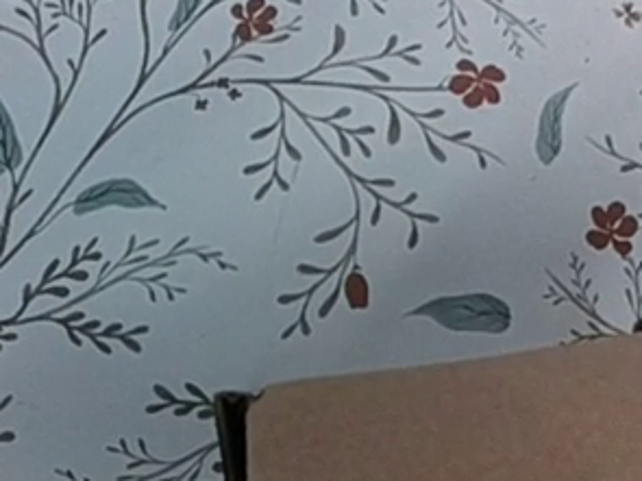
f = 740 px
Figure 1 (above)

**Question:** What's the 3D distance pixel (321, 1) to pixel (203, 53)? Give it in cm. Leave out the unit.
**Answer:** 4.2

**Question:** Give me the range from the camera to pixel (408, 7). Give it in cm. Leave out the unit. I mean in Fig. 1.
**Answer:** 23.5

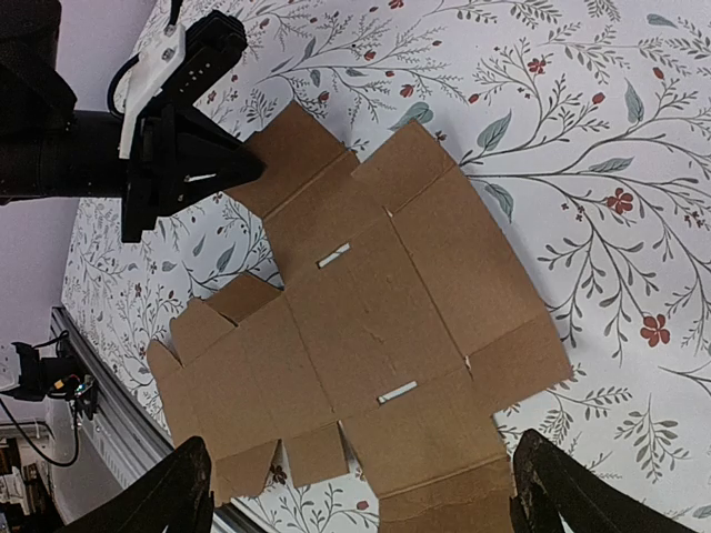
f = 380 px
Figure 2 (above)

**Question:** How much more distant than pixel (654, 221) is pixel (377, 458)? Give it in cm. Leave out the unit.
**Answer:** 6.3

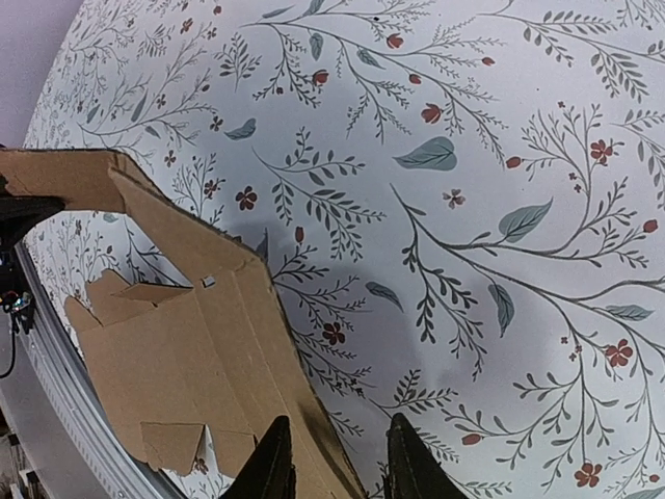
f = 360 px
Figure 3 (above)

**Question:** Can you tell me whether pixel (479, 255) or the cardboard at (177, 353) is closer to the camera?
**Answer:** pixel (479, 255)

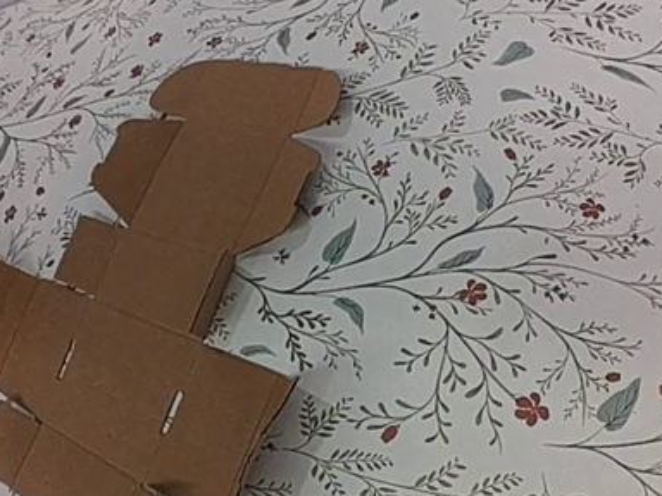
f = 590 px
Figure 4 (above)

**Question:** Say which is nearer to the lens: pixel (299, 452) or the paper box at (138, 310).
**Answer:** pixel (299, 452)

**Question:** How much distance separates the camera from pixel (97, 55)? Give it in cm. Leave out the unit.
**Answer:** 54.3

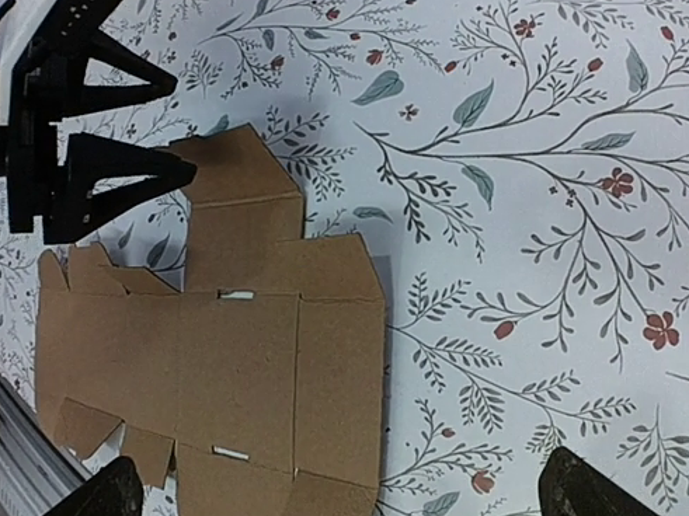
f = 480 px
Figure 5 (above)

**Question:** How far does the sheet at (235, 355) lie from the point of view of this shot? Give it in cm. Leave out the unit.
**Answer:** 29.9

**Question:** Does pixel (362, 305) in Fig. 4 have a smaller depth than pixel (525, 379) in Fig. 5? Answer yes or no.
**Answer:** no

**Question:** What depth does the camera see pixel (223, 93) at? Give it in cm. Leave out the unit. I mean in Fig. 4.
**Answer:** 45.7

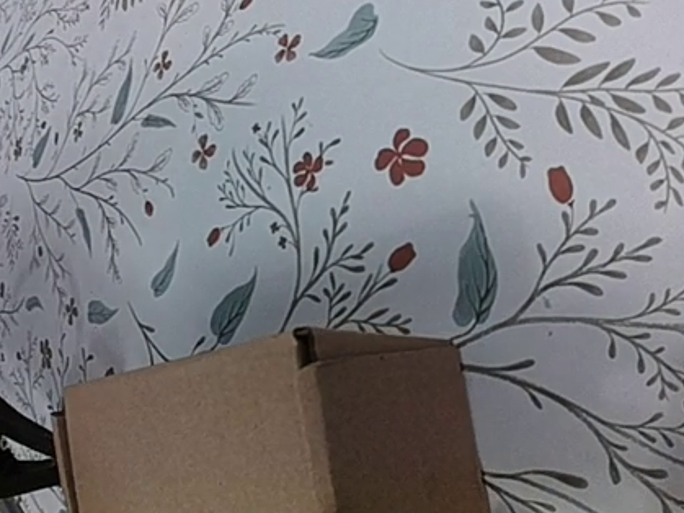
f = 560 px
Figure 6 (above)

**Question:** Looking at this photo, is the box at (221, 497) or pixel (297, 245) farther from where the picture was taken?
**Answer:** pixel (297, 245)

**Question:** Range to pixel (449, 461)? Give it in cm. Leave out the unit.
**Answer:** 12.2

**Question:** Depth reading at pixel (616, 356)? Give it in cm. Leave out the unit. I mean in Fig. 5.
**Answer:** 20.1

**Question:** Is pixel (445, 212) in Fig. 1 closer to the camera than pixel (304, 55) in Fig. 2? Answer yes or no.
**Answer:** yes

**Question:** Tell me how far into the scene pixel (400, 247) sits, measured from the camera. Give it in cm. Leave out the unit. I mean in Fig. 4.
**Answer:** 36.0

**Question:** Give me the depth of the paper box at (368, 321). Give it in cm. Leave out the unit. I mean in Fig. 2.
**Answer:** 24.9

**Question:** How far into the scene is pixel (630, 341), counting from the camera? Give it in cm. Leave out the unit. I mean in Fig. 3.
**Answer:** 13.6

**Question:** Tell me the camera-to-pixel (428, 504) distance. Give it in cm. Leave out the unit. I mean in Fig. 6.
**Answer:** 10.9

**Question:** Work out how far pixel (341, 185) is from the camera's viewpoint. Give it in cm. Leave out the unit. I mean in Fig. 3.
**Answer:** 20.4

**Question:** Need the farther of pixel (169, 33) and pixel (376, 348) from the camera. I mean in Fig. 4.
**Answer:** pixel (169, 33)

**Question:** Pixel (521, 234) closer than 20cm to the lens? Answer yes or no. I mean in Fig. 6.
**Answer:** yes

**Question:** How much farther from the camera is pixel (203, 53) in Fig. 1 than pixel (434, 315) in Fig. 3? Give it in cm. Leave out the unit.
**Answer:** 4.4

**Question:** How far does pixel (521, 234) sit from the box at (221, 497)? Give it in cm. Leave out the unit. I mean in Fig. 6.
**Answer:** 9.4

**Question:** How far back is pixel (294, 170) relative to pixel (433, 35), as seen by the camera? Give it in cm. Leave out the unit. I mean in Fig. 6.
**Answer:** 2.9

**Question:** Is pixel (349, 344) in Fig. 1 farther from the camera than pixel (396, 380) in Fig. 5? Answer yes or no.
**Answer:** no

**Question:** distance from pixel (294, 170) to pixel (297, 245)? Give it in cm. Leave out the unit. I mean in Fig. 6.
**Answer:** 2.5

